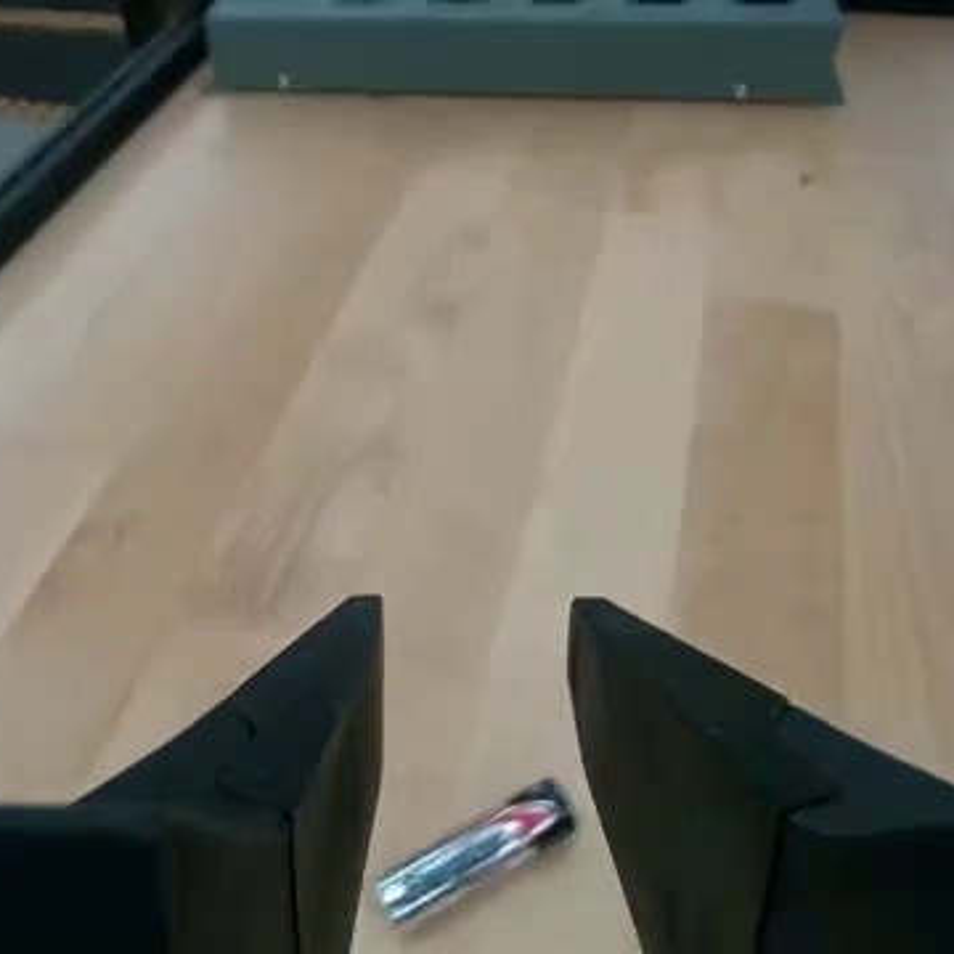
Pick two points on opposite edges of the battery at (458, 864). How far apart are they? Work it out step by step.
True span ≈ 5.2 cm
Edge pixels: (382, 910), (568, 798)
Apparent span = sqrt((568 - 382)^2 + (910 - 798)^2) = 217 px
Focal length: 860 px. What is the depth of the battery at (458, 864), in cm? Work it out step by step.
Distance from the camera = focal length * true span / apparent span = 860 * 5.2 / 217 = 20.6 cm
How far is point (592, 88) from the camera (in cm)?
45.3
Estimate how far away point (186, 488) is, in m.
0.298
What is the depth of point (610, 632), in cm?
9.3
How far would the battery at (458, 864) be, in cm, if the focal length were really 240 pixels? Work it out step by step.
Distance from the camera = focal length * true span / apparent span = 240 * 5.2 / 217 = 5.8 cm
